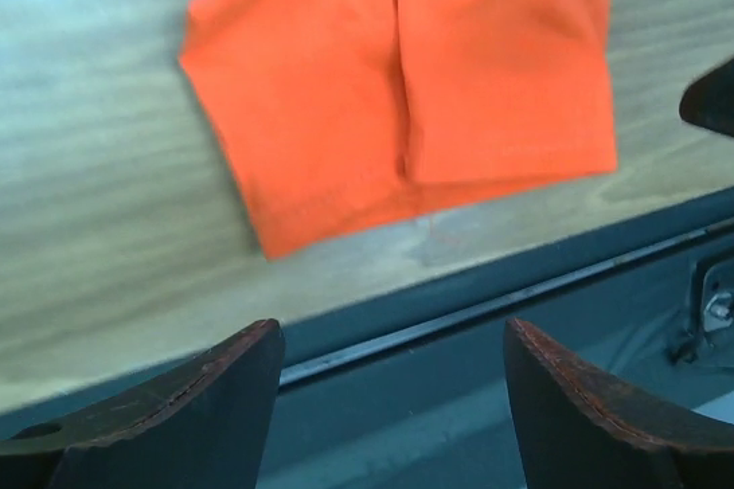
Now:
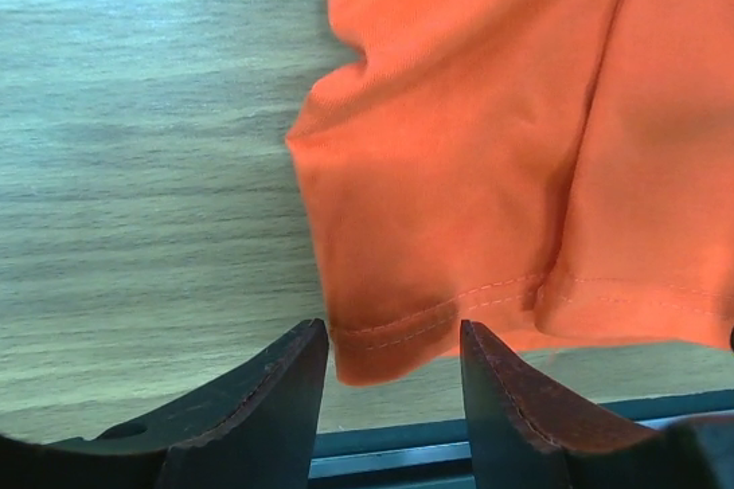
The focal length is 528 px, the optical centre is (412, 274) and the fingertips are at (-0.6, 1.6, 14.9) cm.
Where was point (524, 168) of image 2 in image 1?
[365, 61]
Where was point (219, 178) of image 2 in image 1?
[133, 104]
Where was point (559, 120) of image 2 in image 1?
[379, 17]
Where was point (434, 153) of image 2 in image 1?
[296, 58]
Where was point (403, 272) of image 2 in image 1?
[299, 160]
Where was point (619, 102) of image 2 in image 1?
out of view
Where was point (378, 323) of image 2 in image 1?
[287, 203]
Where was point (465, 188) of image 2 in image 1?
[325, 82]
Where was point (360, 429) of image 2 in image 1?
[299, 318]
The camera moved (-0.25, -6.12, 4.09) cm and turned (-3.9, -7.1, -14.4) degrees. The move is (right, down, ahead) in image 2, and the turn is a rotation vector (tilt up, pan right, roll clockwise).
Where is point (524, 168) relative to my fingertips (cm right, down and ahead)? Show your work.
In image 1: (365, 61)
Lens distortion: small
With the camera's turn undone = (365, 61) rotated by (3.9, 7.1, 14.4) degrees = (490, 21)
Disparity in y = 21 - 168 = -147 px
Pixels from centre = 21 - 274 = -253 px
Depth = (focal length * move down - pixels from centre * move ahead) / disparity = (528 * (-6.12) - (-253) * 4.09) / (-147) = (-3231.36 - (-1034.77)) / (-147) = -2196.59 / (-147) = 14.9 cm
Right of the camera = (x - centre x) * depth / focal length = (524 - 412) * 14.9 / 528 = 3.2 cm
Down from the camera = (y - centre y) * depth / focal length = (168 - 274) * 14.9 / 528 = -3.0 cm
From the fingertips = (right, down, depth) - fingertips = (3.2, -3.0, 14.9) - (-0.6, 1.6, 14.9) = (3.8, -4.6, 0.0) cm
Between the fingers? no
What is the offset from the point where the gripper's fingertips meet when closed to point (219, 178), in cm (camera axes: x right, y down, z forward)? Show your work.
In image 1: (133, 104)
Lens distortion: small
With the camera's turn undone = (133, 104) rotated by (3.9, 7.1, 14.4) degrees = (258, 18)
Disparity in y = 18 - 178 = -160 px
Pixels from centre = 18 - 274 = -256 px
Depth = (focal length * move down - pixels from centre * move ahead) / disparity = (528 * (-6.12) - (-256) * 4.09) / (-160) = (-3231.36 - (-1047.04)) / (-160) = -2184.32 / (-160) = 13.7 cm
Right of the camera = (x - centre x) * depth / focal length = (219 - 412) * 13.7 / 528 = -5.0 cm
Down from the camera = (y - centre y) * depth / focal length = (178 - 274) * 13.7 / 528 = -2.5 cm
From the fingertips = (right, down, depth) - fingertips = (-5.0, -2.5, 13.7) - (-0.6, 1.6, 14.9) = (-4.4, -4.1, -1.2) cm
Between the fingers? no
